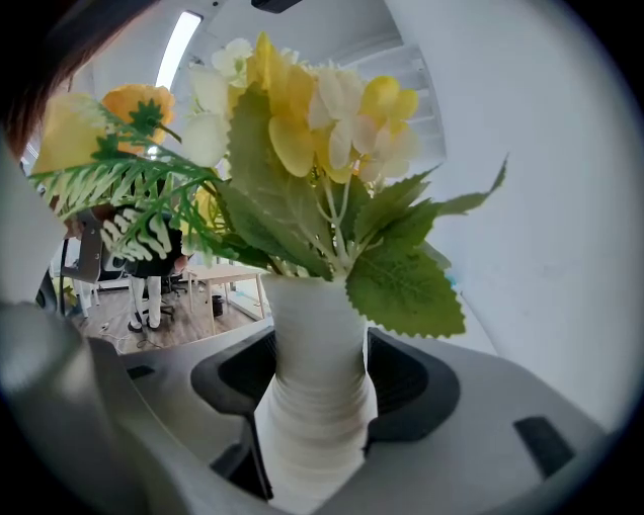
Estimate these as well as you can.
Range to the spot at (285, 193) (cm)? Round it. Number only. 6
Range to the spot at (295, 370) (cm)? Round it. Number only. 7
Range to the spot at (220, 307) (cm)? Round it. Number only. 219
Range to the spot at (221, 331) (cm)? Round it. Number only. 171
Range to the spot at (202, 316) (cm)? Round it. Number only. 196
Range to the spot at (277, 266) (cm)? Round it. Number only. 7
